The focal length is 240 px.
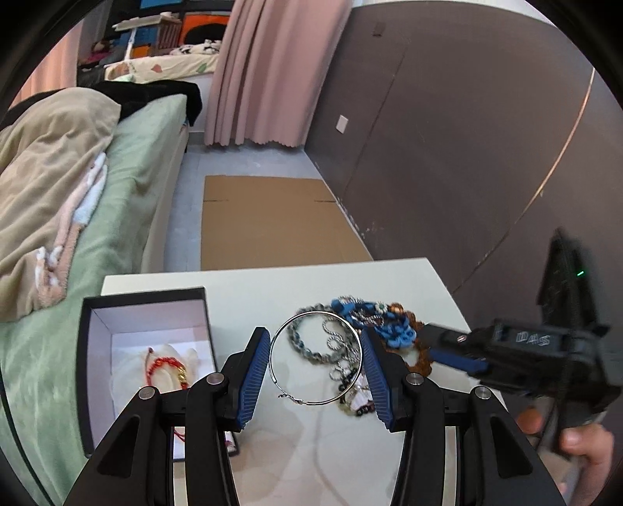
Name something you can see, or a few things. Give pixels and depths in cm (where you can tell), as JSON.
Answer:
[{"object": "open black box", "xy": [143, 311], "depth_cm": 14.9}, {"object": "silver hoop", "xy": [315, 357]}, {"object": "red cord bracelet", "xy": [166, 366]}, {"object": "white table", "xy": [273, 287], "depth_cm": 24.6}]

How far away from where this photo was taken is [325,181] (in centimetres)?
135.1

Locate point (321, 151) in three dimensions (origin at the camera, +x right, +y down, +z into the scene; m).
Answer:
(0.048, -0.741, 1.364)

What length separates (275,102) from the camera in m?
1.201

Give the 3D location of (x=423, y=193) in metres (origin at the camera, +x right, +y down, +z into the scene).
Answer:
(0.376, -0.262, 0.725)

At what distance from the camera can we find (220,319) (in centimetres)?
20.6

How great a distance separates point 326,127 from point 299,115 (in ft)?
0.655

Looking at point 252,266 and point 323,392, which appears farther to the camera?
point 252,266

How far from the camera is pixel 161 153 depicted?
1.661 ft

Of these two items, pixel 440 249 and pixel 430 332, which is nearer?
pixel 430 332

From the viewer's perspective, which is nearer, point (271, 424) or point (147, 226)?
point (271, 424)

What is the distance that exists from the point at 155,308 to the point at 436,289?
1.102 feet

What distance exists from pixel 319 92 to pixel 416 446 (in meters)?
1.674

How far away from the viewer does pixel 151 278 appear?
0.206 m

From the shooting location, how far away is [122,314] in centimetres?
14.0

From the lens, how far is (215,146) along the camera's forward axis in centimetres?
134.0

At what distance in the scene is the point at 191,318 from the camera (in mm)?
176

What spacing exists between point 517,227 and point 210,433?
0.684 m
